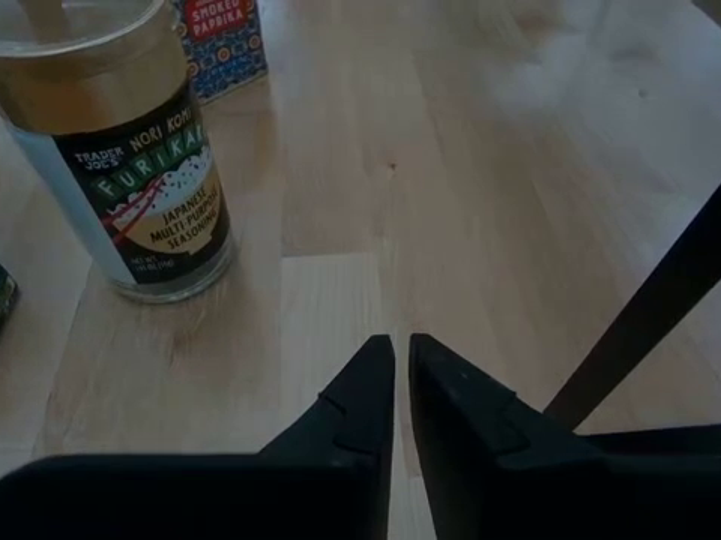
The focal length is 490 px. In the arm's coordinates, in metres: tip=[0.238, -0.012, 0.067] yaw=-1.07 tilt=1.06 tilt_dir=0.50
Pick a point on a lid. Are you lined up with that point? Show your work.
Lid: at (17, 29)
Where the gripper would land if lowered straight down: (379, 473)
Gap right in the picture ≈ -0.109 m
Gap up in the picture ≈ 0.086 m
Picture right, in the arm's axes = (cos(yaw), sin(yaw)) = (cos(-1.07), sin(-1.07)) = (0.480, -0.877)
Picture up, in the arm's axes = (-sin(yaw), cos(yaw)) = (0.877, 0.480)
Move = gap right × picture right + gap up × picture up = -0.109 × (0.480, -0.877) + 0.086 × (0.877, 0.480) = (0.023, 0.137) m
Target = tip + move = (0.238, -0.012) + (0.023, 0.137) = (0.261, 0.125) m
Distance to move = √(0.023² + 0.137²) = 0.139 m
Lined up (within 0.02 m)? 0.139 ≥ 0.02, so no
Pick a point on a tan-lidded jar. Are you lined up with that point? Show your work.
Tan-lidded jar: at (74, 62)
Where the gripper would land if lowered straight down: (379, 473)
Gap right in the picture ≈ -0.086 m
Gap up in the picture ≈ 0.069 m
Picture right, in the arm's axes = (cos(yaw), sin(yaw)) = (cos(-1.07), sin(-1.07)) = (0.480, -0.877)
Picture up, in the arm's axes = (-sin(yaw), cos(yaw)) = (0.877, 0.480)
Move = gap right × picture right + gap up × picture up = -0.086 × (0.480, -0.877) + 0.069 × (0.877, 0.480) = (0.019, 0.109) m
Target = tip + move = (0.238, -0.012) + (0.019, 0.109) = (0.257, 0.097) m
Distance to move = √(0.019² + 0.109²) = 0.111 m
Lined up (within 0.02 m)? 0.111 ≥ 0.02, so no
